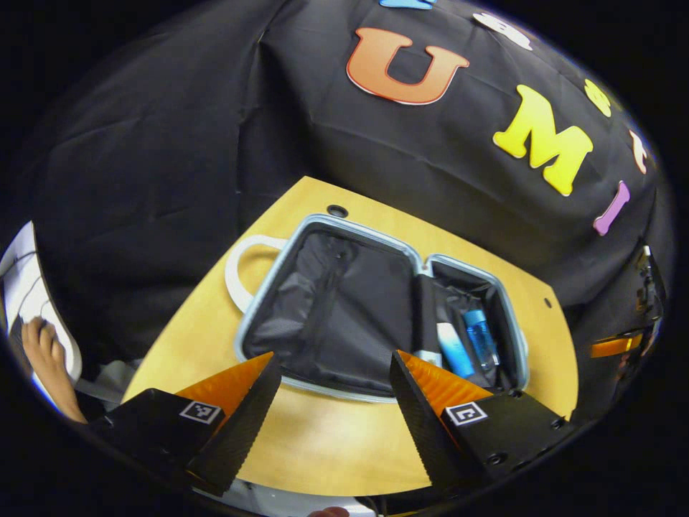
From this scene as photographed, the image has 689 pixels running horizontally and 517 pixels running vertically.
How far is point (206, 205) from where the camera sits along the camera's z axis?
584mm

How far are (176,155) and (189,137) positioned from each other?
6.2 cm

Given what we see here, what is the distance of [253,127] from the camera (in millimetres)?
509

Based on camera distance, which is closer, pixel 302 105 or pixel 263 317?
pixel 263 317

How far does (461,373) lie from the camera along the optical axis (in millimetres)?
289

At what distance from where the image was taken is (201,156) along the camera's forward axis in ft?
1.527

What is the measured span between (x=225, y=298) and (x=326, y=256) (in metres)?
0.167

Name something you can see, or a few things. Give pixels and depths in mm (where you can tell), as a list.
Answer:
- white-and-blue tube (456, 348): 313 mm
- pale suitcase (344, 222): 377 mm
- wooden table (315, 438)

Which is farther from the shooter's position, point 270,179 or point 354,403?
point 270,179

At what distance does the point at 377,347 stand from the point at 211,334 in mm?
207

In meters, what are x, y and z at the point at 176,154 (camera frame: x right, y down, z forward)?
(-0.433, -0.308, 0.406)

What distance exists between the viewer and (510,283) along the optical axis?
0.555 meters

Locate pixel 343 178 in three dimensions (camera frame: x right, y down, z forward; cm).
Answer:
(-0.3, -25.9, 61.2)

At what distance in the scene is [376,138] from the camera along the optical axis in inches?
20.04

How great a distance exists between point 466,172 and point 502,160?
120 mm

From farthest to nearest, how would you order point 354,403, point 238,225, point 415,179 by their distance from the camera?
point 238,225 > point 415,179 > point 354,403

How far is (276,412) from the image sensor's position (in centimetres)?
18.7

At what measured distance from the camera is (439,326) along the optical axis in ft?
1.106
